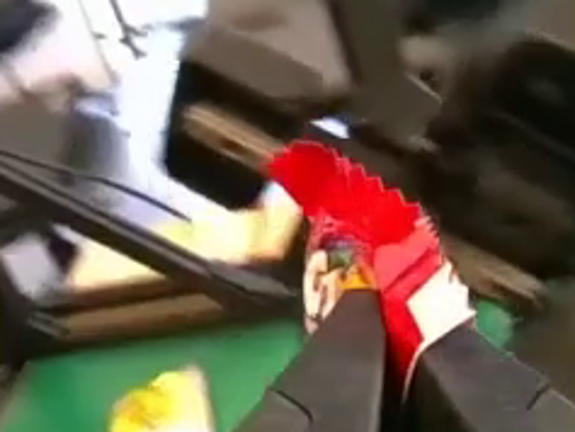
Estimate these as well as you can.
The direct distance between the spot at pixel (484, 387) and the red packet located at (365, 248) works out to 0.037 meters.
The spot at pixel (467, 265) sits 0.209 meters from the camera.
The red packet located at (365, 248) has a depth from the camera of 0.108 meters.
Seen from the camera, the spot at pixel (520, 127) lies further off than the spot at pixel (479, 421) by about 0.130 meters.
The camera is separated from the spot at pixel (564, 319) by 0.190 meters.
